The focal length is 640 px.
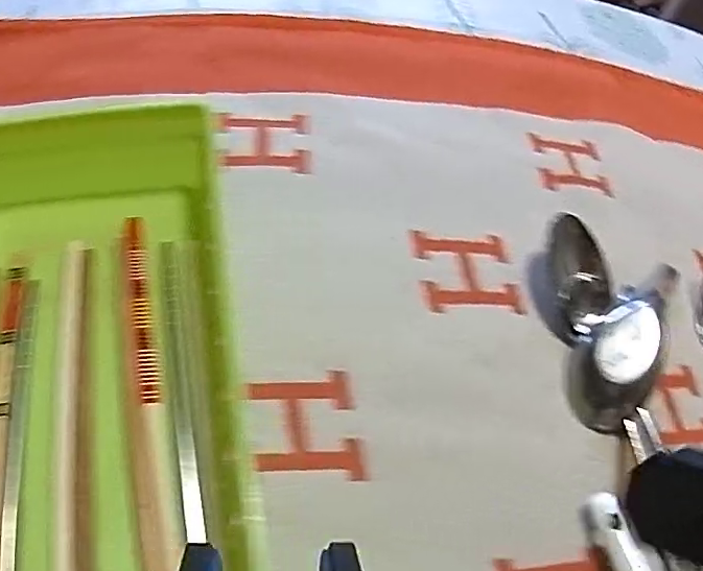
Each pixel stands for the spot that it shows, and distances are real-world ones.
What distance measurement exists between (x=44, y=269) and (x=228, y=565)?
0.146 metres

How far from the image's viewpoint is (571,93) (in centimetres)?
40.2

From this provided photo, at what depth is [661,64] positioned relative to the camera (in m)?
0.483

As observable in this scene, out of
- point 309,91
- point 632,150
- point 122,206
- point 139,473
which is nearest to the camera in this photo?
point 139,473

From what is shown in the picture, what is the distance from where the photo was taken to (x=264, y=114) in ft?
1.077

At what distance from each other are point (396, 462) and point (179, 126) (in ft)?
0.534

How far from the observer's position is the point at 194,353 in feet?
0.771

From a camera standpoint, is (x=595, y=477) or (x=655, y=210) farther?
(x=655, y=210)

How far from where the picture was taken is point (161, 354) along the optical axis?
235 millimetres

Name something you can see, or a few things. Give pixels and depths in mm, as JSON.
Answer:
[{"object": "green tray", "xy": [71, 149], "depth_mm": 256}, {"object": "orange-and-cream H-patterned cloth", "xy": [374, 316], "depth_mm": 267}]

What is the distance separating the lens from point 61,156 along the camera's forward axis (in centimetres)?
25.6

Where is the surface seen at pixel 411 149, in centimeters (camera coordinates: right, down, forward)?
(3.2, -7.1, 33.2)

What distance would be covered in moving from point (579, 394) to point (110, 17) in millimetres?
341

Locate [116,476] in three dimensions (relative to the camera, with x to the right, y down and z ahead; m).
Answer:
(-0.081, 0.065, 0.206)

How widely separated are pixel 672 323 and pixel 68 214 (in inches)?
11.63

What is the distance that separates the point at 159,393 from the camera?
22.3 cm

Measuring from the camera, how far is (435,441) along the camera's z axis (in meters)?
0.239

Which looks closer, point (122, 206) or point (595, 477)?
point (595, 477)
